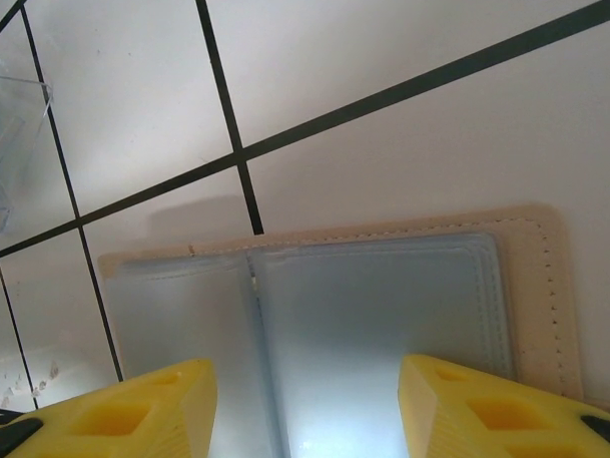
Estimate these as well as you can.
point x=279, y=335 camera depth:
4.6 in.
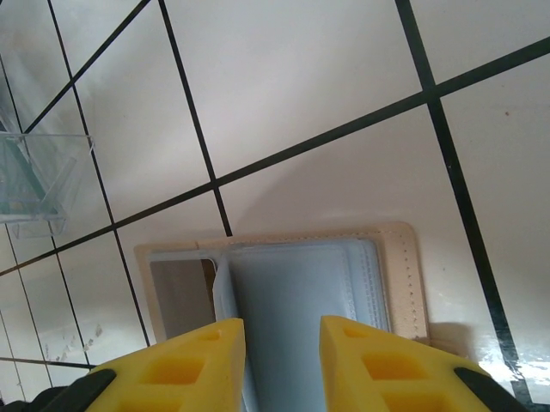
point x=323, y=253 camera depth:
5.0 in.
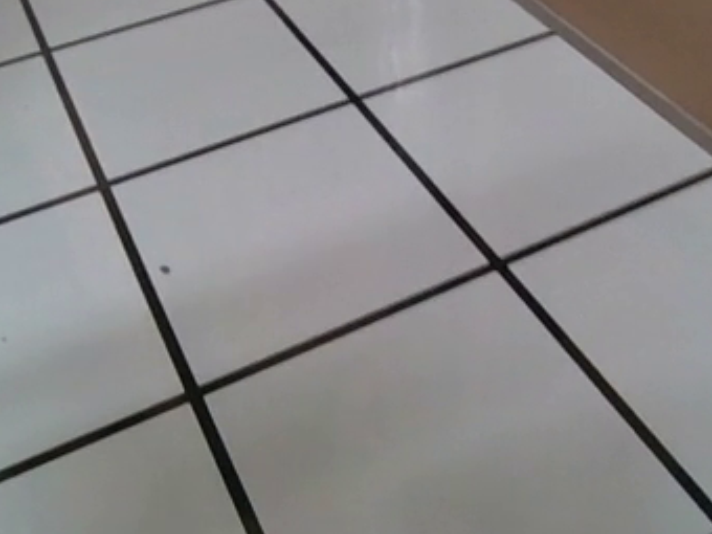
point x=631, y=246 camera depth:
10.2 in.
